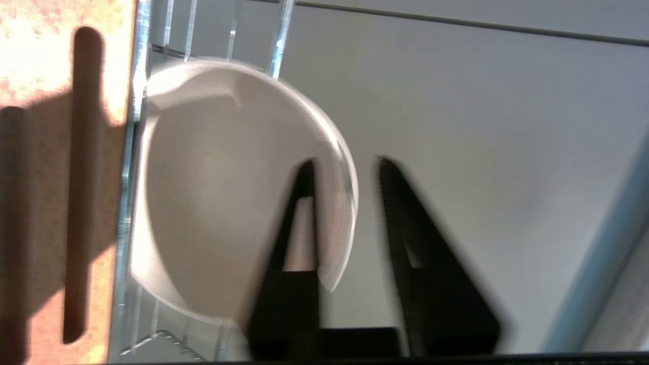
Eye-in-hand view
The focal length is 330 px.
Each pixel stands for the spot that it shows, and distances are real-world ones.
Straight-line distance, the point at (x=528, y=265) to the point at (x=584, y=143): 0.09 m.
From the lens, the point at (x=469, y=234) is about 0.25 m away.
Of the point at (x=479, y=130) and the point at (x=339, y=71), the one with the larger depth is the point at (x=339, y=71).
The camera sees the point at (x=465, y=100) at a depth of 0.23 m.
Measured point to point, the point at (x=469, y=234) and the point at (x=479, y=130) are 0.08 m apart.
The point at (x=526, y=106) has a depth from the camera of 0.22 m.
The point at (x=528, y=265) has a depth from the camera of 0.23 m.
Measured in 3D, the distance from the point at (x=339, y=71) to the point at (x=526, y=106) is 0.14 m.
